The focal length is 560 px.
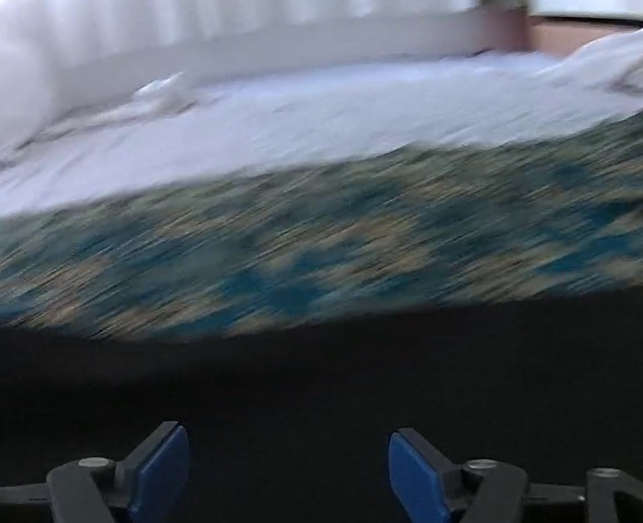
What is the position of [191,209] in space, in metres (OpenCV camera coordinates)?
(-0.118, -0.048, 0.511)

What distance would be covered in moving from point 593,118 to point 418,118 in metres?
0.240

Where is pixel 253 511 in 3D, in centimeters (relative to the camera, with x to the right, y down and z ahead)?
(-2.2, 8.3, 17.7)

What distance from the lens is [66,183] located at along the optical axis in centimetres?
71.1

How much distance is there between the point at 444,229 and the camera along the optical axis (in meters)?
0.401

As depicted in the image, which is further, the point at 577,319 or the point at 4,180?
the point at 4,180

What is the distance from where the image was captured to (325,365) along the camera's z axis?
0.801ft

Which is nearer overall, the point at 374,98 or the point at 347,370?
the point at 347,370

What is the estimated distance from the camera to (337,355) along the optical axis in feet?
0.819

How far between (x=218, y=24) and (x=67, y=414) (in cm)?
150.6

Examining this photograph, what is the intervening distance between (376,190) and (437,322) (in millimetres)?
259

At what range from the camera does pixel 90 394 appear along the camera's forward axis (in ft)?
0.741

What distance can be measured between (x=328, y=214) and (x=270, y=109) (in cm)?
59.3

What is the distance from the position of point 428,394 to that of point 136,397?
0.396 feet

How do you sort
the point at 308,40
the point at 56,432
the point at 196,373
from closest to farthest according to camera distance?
the point at 56,432
the point at 196,373
the point at 308,40

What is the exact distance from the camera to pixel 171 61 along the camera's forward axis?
1.533m

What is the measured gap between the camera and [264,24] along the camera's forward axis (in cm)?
154.1

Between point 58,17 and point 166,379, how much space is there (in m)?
1.587

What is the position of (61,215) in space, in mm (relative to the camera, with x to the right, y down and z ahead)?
(-273, -52, 558)

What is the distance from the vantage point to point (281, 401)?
22.7 centimetres

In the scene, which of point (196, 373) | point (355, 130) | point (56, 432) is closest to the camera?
point (56, 432)

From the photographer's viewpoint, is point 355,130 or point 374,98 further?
point 374,98

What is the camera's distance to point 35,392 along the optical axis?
226mm
